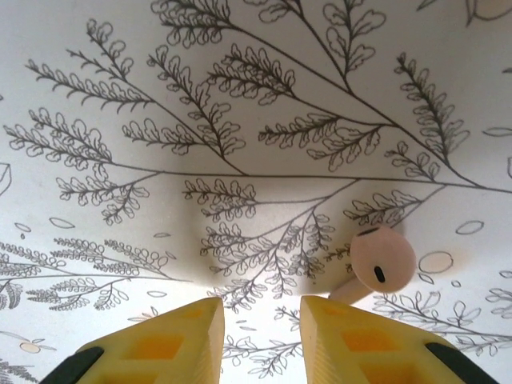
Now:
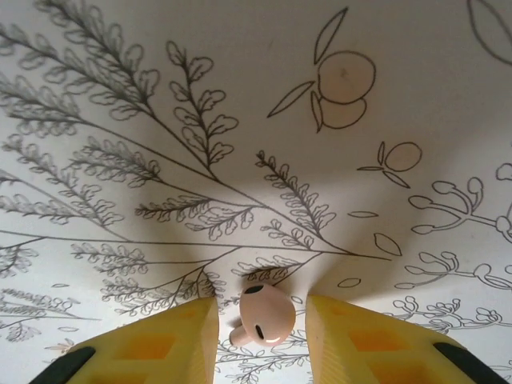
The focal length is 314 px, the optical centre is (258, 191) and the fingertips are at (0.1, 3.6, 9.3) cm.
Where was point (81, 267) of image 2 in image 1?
[188, 210]
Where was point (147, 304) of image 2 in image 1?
[245, 259]
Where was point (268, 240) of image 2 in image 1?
[390, 169]
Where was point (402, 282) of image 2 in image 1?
out of view
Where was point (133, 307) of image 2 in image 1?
[229, 264]
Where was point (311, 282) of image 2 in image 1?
[429, 225]
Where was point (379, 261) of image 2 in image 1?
[508, 196]
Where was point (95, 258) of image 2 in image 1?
[205, 197]
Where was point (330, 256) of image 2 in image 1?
[454, 190]
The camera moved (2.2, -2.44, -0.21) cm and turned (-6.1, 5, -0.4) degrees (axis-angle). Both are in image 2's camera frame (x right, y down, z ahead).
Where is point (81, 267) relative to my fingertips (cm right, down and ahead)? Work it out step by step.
In image 1: (188, 210)
Lens distortion: small
Corrected for the turn = (188, 210) rotated by (6.1, -5, 0.4) degrees = (159, 176)
Disparity in y = 176 − 267 = -91 px
Pixels from centre = 176 − 191 = -15 px
Depth = (focal length × move down − pixels from centre × move ahead) ÷ disparity = (314 × (-2.44) − (-15) × (-0.21)) ÷ (-91) = (-766.16 − 3.15) ÷ (-91) = -769.31 ÷ (-91) = 8.5 cm
Right of the camera = (x − centre x) × depth ÷ focal length = (81 − 258) × 8.5 ÷ 314 = -4.8 cm
Down from the camera = (y − centre y) × depth ÷ focal length = (267 − 191) × 8.5 ÷ 314 = 2.1 cm
Offset = (right, down, depth) − fingertips = (-4.8, 2.1, 8.5) − (0.1, 3.6, 9.3) = (-4.9, -1.5, -0.8) cm
Is that point where the fingertips would close? maybe
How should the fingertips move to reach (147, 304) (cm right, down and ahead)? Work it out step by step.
In image 1: (245, 259)
Lens distortion: small
Corrected for the turn = (245, 259) rotated by (6.1, -5, 0.4) degrees = (217, 225)
Disparity in y = 225 − 304 = -79 px
Pixels from centre = 225 − 191 = 34 px
Depth = (focal length × move down − pixels from centre × move ahead) ÷ disparity = (314 × (-2.44) − 34 × (-0.21)) ÷ (-79) = (-766.16 − (-7.14)) ÷ (-79) = -759.02 ÷ (-79) = 9.6 cm
Right of the camera = (x − centre x) × depth ÷ focal length = (147 − 258) × 9.6 ÷ 314 = -3.4 cm
Down from the camera = (y − centre y) × depth ÷ focal length = (304 − 191) × 9.6 ÷ 314 = 3.5 cm
Offset = (right, down, depth) − fingertips = (-3.4, 3.5, 9.6) − (0.1, 3.6, 9.3) = (-3.5, -0.1, 0.3) cm
Is that point where the fingertips would close? maybe
